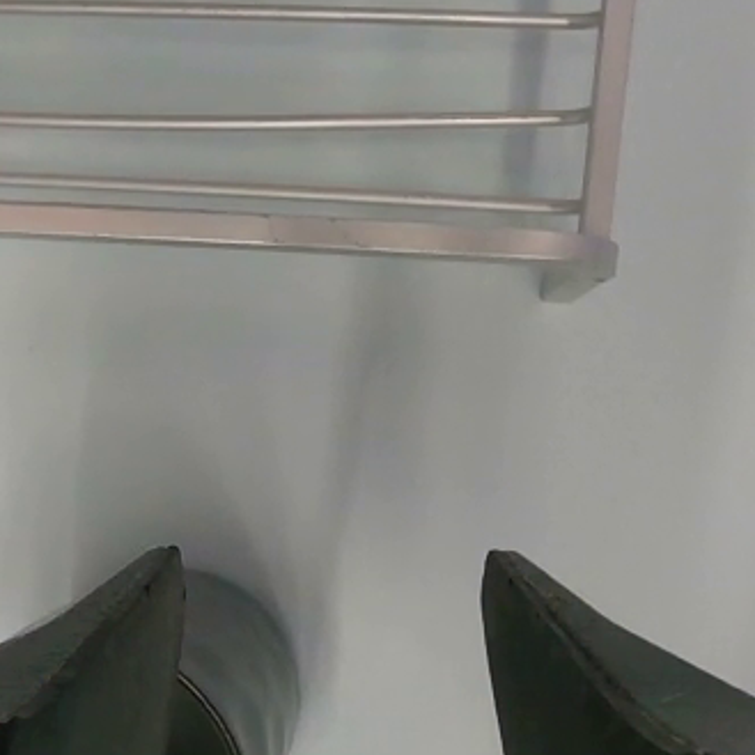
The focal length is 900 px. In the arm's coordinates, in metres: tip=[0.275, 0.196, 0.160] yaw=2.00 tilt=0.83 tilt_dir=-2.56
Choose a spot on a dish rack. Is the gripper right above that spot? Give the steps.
Dish rack: at (432, 228)
Where the gripper would land: (411, 484)
Offset right in the image: about 0.013 m
Offset up in the image: about 0.063 m
Image right, in the arm's axes = (cos(yaw), sin(yaw)) = (cos(2.00), sin(2.00)) = (-0.416, 0.909)
Image up, in the arm's axes = (-sin(yaw), cos(yaw)) = (-0.909, -0.416)
Move = offset right * image right + offset up * image up = 0.013 * (-0.416, 0.909) + 0.063 * (-0.909, -0.416) = (-0.063, -0.014) m
New position = tip + move = (0.275, 0.196) + (-0.063, -0.014) = (0.212, 0.182) m
Distance to move = sqrt((-0.063)^2 + (-0.014)^2) = 0.065 m
Lined up (within 0.02 m)? 0.065 >= 0.02, so no
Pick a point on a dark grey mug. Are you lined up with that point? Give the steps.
Dark grey mug: at (239, 698)
Where the gripper would land: (411, 484)
Offset right in the image: about -0.040 m
Offset up in the image: about -0.051 m
Image right, in the arm's axes = (cos(yaw), sin(yaw)) = (cos(2.00), sin(2.00)) = (-0.416, 0.909)
Image up, in the arm's axes = (-sin(yaw), cos(yaw)) = (-0.909, -0.416)
Move = offset right * image right + offset up * image up = -0.040 * (-0.416, 0.909) + (-0.051) * (-0.909, -0.416) = (0.063, -0.015) m
New position = tip + move = (0.275, 0.196) + (0.063, -0.015) = (0.338, 0.181) m
Distance to move = sqrt(0.063^2 + (-0.015)^2) = 0.065 m
Lined up (within 0.02 m)? 0.065 >= 0.02, so no
